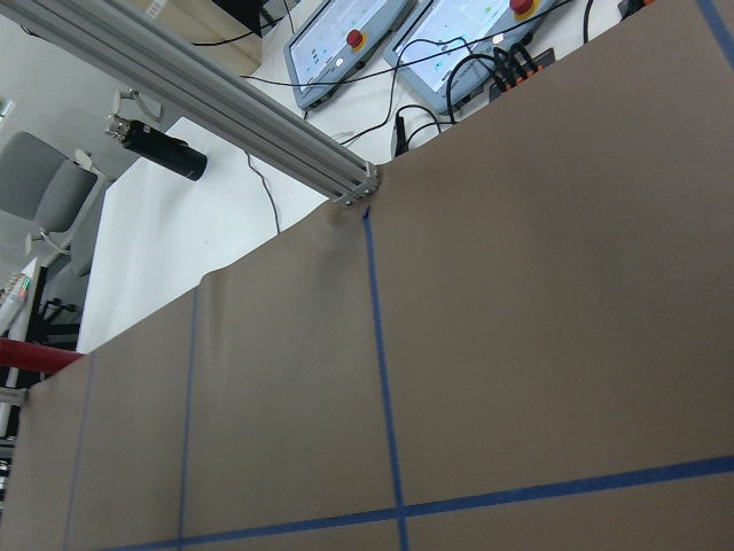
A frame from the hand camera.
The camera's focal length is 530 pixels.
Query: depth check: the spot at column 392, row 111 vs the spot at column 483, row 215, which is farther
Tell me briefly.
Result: The more distant is the spot at column 392, row 111.
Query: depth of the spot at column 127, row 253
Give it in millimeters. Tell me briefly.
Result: Around 1458 mm.
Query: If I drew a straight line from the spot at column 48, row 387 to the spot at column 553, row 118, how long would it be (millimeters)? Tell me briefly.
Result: Straight line: 1288 mm.
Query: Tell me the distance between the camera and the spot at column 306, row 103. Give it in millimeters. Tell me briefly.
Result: Maybe 1005 mm.
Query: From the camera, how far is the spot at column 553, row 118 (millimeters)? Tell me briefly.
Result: Depth: 526 mm.
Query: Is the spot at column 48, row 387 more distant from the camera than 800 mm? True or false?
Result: True
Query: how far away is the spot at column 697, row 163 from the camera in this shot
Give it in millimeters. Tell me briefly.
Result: 422 mm.
